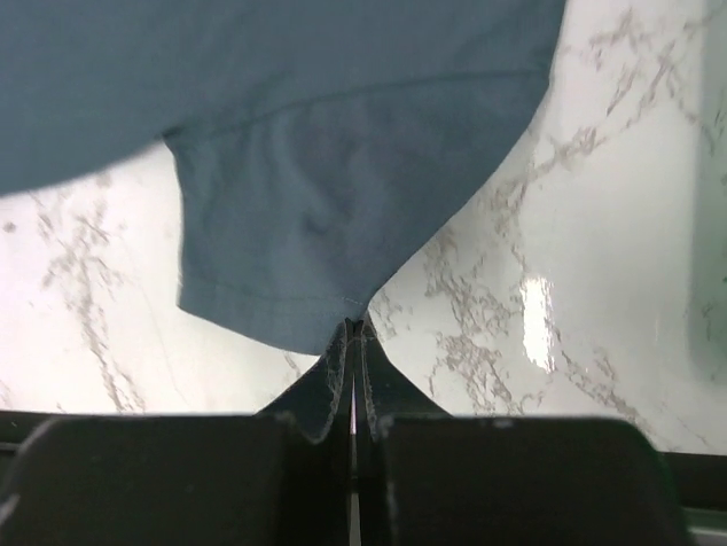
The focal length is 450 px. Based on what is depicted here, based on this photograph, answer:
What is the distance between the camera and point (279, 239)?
0.276 m

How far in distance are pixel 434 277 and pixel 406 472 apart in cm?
22.5

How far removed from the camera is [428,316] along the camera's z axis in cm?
25.5

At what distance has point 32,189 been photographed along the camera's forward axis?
32.8 centimetres

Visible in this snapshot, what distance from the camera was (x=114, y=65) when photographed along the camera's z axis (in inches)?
12.14

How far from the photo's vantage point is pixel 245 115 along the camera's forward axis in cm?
28.3

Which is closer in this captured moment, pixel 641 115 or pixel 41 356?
pixel 641 115

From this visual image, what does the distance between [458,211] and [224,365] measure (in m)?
0.175

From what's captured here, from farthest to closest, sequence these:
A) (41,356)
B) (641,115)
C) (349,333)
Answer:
1. (41,356)
2. (641,115)
3. (349,333)

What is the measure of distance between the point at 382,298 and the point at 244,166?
121mm

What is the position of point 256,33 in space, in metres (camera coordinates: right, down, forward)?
(-0.068, -0.151, 0.281)

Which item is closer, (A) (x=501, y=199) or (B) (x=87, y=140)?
(A) (x=501, y=199)

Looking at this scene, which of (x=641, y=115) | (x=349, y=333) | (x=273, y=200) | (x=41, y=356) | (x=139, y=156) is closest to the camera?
(x=349, y=333)

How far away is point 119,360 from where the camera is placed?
30.9 centimetres

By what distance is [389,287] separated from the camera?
0.261m

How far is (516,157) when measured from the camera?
0.797 feet

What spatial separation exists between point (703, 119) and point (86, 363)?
1.326 ft

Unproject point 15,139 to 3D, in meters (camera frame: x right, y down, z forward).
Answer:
(-0.262, -0.101, 0.332)

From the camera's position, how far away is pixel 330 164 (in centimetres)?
26.8

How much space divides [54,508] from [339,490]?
3.8 cm

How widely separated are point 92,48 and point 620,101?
0.343 meters

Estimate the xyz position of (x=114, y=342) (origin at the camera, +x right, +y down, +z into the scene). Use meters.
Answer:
(-0.175, 0.049, 0.310)

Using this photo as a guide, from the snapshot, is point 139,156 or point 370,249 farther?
point 139,156
